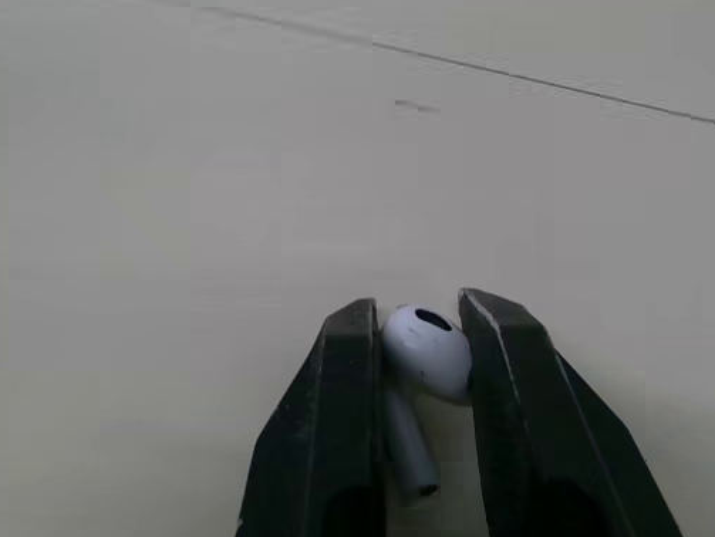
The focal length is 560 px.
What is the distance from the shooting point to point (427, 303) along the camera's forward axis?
4.12 inches

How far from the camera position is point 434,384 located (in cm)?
8.6

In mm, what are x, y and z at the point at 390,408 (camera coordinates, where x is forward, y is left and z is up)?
(84, -5, -21)

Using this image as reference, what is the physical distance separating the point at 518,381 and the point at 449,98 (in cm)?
10.4

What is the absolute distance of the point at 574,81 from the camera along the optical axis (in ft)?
0.529

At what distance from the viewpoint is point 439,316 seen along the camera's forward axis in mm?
90

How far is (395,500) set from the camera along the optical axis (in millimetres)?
83

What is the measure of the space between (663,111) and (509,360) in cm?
12.5

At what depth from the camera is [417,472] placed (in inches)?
3.24

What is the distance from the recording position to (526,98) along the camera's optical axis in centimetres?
15.5

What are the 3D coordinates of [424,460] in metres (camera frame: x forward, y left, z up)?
(0.084, -0.010, -0.029)

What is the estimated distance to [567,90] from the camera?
159mm

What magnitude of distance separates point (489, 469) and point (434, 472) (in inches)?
0.50

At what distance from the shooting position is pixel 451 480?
8.6 cm

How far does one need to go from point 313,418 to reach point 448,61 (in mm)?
128

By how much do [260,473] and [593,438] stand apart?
0.038 metres

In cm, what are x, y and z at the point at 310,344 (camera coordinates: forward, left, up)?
(9.6, 0.8, -1.3)
